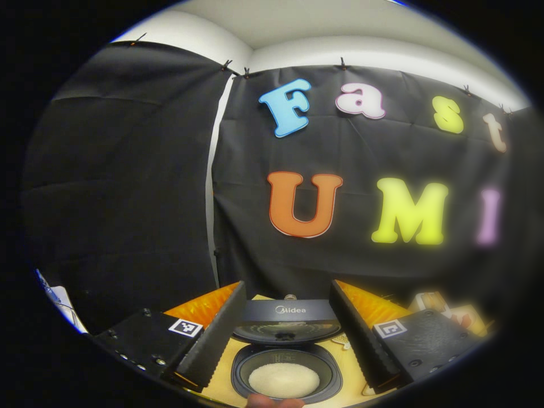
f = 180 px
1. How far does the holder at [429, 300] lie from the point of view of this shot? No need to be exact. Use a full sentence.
From the viewpoint of this photo, the holder at [429, 300] is 33 cm away.
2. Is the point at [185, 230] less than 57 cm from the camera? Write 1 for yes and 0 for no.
0
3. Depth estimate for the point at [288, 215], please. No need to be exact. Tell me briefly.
The point at [288, 215] sits 75 cm from the camera.
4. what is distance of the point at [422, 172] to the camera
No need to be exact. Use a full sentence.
Relative to the camera, the point at [422, 172] sits at a depth of 54 cm.
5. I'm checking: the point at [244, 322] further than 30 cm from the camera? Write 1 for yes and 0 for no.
0
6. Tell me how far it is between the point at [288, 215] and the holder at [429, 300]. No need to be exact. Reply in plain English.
Straight-line distance, the point at [288, 215] to the holder at [429, 300]: 68 cm.
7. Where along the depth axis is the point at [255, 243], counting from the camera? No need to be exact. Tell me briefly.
The point at [255, 243] is at a depth of 79 cm.
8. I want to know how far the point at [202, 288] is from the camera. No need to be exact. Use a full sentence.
Measured from the camera, the point at [202, 288] is 78 cm away.
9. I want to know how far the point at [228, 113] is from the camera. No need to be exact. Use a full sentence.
The estimated depth of the point at [228, 113] from the camera is 83 cm.
